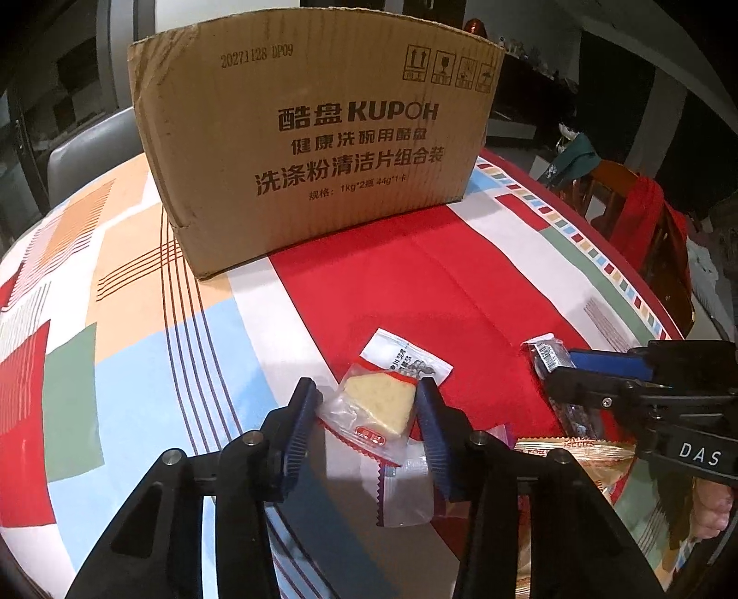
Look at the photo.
the spot at (305, 242) depth estimate (inches): 7.5
measured depth of the spot at (595, 385) (inches): 3.8
the spot at (347, 388) distance from the spot at (209, 143) (inches): 5.1
distant one of the spot at (238, 189), the spot at (209, 143): spot at (238, 189)
the spot at (347, 388) range from camera (inches): 4.7
the spot at (367, 432) range from camera (inches): 4.3
the spot at (355, 389) range from camera (inches): 4.6
true distance the spot at (355, 389) to the spot at (238, 189) (inches): 4.6
